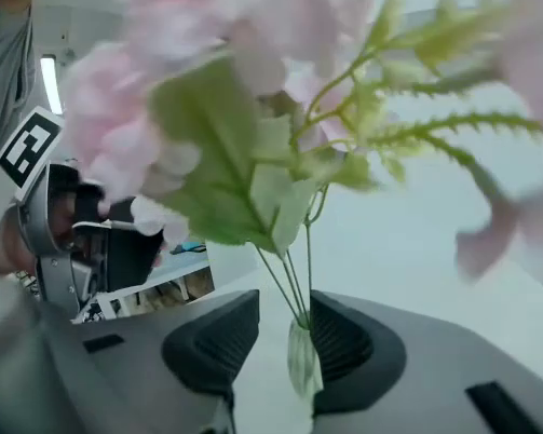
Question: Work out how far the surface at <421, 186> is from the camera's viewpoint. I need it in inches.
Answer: 14.5 inches

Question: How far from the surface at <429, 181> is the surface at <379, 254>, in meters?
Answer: 0.280 meters

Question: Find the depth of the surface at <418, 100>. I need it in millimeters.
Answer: 324 millimeters

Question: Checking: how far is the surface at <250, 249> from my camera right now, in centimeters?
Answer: 61.2 centimeters

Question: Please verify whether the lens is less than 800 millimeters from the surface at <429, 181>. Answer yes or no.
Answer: yes

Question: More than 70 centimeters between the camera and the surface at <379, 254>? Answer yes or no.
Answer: no

